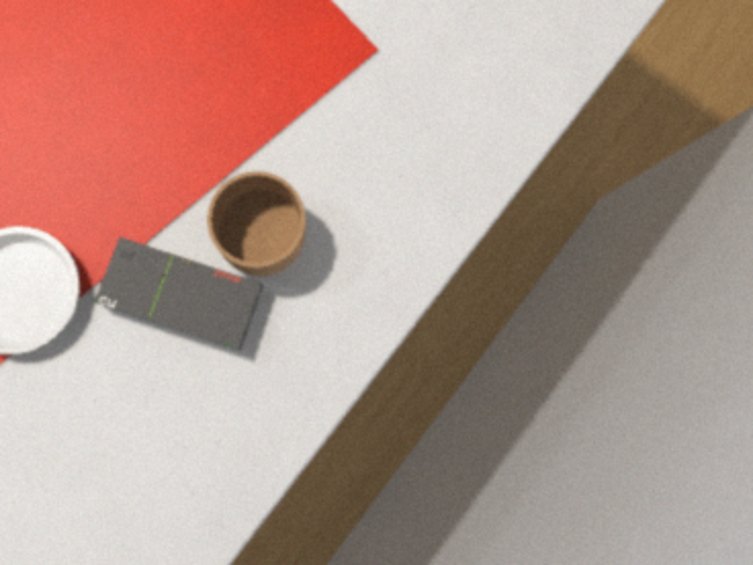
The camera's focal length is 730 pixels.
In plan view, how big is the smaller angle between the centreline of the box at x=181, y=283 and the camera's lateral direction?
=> 18 deg
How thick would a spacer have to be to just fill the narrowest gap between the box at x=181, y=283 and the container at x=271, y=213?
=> 0.2 inches
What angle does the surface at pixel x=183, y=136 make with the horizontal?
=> 0 deg
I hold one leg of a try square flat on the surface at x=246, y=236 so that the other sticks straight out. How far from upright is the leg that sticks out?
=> 0 deg
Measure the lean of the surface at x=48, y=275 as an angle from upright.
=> 90 deg
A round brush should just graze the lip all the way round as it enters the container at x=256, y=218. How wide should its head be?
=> 2.4 inches
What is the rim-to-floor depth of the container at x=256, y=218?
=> 1.7 inches
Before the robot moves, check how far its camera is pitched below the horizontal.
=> 81 deg
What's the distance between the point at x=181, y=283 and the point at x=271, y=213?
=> 3.3 inches
